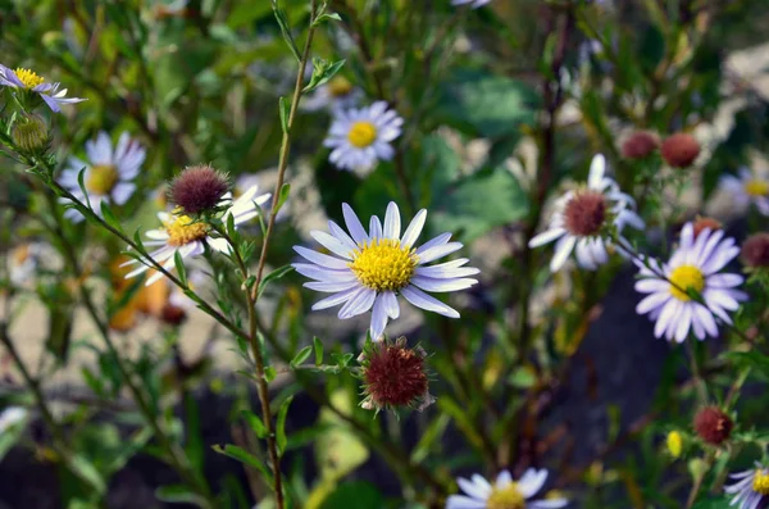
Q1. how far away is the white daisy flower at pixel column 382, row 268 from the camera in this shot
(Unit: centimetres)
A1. About 24.9 cm.

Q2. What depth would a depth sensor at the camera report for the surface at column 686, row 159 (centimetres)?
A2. It's about 32.5 cm away.

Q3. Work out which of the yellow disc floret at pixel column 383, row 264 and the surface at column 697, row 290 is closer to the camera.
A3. That's the yellow disc floret at pixel column 383, row 264.

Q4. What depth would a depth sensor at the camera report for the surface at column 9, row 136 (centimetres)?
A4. Somewhere near 22.9 cm.

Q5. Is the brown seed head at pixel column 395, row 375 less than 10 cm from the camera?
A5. Nope.

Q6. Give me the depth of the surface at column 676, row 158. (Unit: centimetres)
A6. 32.4 cm from the camera.

